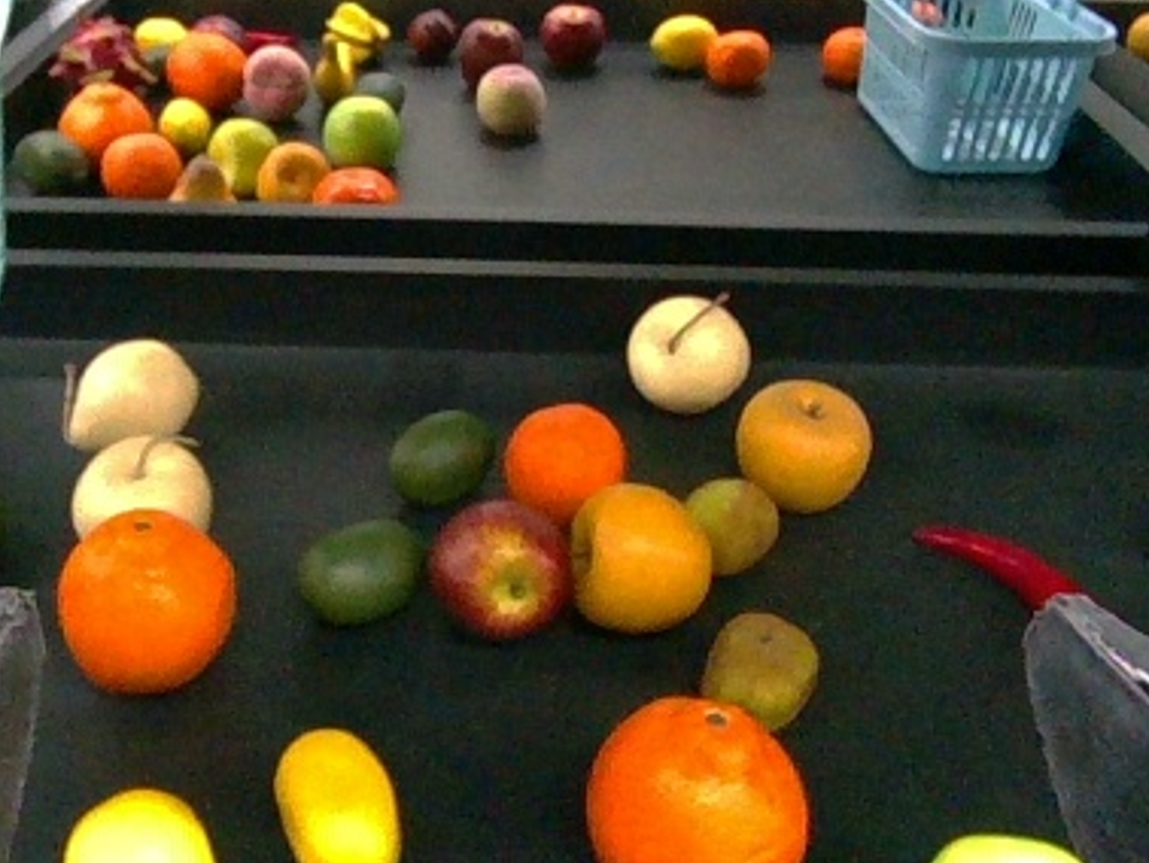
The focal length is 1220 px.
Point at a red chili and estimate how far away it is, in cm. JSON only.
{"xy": [998, 560], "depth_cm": 75.8}
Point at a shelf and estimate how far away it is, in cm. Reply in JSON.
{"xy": [883, 645], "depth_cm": 70.9}
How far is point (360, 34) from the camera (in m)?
1.811
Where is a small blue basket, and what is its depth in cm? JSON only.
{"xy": [980, 65], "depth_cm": 134.3}
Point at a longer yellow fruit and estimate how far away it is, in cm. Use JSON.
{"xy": [338, 809], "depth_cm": 56.2}
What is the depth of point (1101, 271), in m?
1.006
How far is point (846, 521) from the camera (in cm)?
80.4
